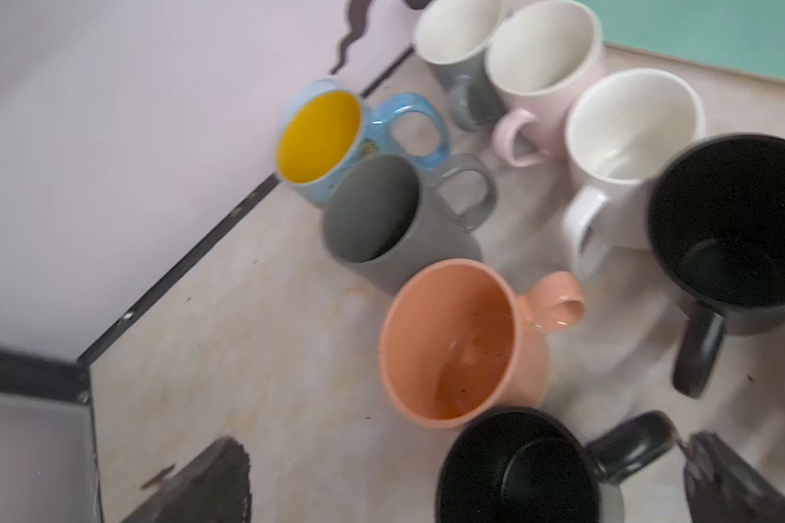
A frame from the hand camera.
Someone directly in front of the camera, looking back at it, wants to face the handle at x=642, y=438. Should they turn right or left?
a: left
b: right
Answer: a
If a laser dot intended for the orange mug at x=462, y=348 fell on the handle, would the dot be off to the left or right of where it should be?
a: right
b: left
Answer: a
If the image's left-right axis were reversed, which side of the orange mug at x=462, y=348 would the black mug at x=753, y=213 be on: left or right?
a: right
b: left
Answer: b
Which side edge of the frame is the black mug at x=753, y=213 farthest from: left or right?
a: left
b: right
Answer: a
